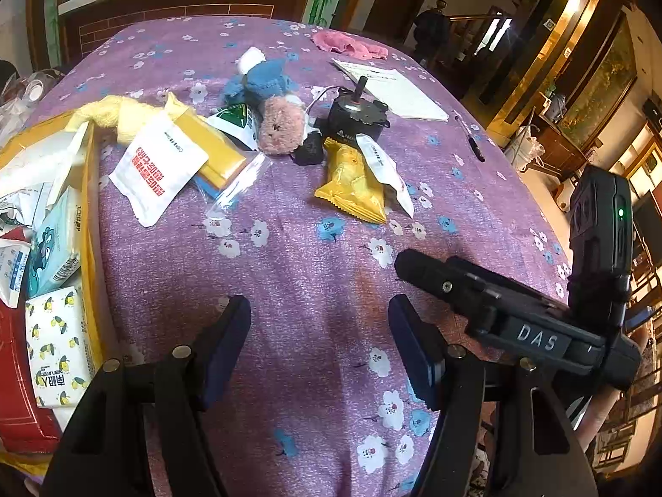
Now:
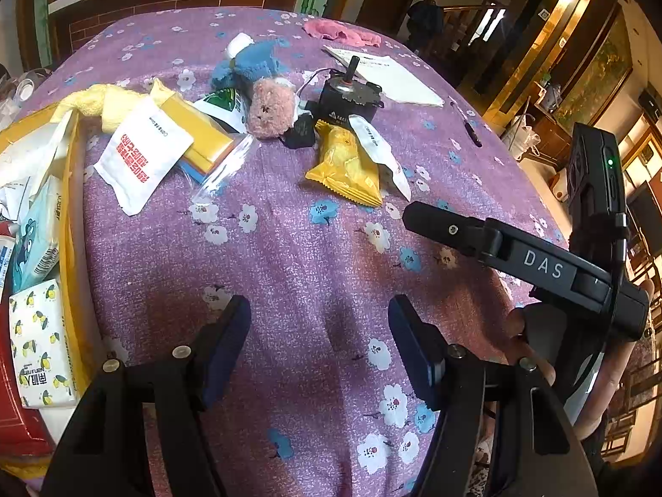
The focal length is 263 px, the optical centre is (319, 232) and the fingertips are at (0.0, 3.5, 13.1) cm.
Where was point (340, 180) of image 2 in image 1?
[347, 198]
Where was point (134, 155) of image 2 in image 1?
[150, 169]
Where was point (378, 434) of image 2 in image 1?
[376, 436]
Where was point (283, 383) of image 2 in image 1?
[290, 388]
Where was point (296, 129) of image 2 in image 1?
[305, 147]
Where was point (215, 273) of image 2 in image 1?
[228, 284]
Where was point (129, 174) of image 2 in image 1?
[145, 187]
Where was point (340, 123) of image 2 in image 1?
[347, 142]
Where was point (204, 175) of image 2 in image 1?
[218, 190]
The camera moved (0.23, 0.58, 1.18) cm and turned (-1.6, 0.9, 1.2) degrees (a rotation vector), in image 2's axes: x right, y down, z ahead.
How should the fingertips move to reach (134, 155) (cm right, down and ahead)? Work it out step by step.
Same point in image 1: (150, 169)
Lens distortion: too large to triangulate
Estimated depth ≈ 14.9 cm
Right of the camera ≈ -13.3 cm
Down from the camera ≈ -5.5 cm
Offset = (right, down, depth) − fingertips = (-13.3, -5.5, 14.9) − (0.0, 3.5, 13.1) = (-13.3, -9.0, 1.8) cm
Would closing now pinch that exact spot? no
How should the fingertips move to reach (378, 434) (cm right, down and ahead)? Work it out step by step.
Same point in image 1: (376, 436)
Lens distortion: too large to triangulate
Estimated depth ≈ 11.3 cm
Right of the camera ≈ 3.3 cm
Down from the camera ≈ 11.4 cm
Offset = (right, down, depth) − fingertips = (3.3, 11.4, 11.3) − (0.0, 3.5, 13.1) = (3.3, 7.9, -1.8) cm
Would closing now pinch that exact spot? no
